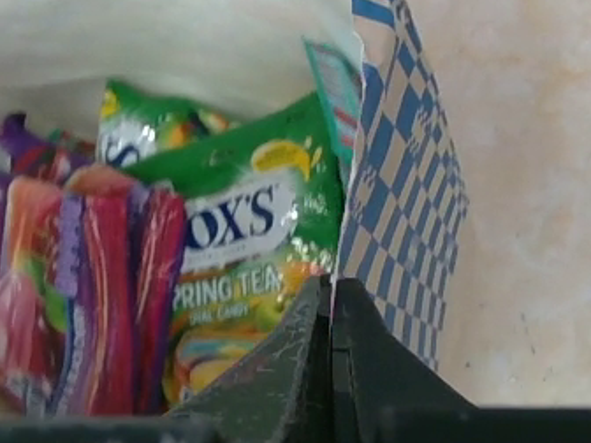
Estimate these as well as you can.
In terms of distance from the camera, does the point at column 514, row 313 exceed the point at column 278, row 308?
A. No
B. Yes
B. Yes
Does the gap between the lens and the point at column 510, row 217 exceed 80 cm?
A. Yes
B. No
B. No
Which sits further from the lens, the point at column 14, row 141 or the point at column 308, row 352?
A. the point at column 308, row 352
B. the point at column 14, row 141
B. the point at column 14, row 141
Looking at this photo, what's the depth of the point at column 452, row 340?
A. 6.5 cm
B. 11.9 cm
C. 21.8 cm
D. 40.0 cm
D. 40.0 cm
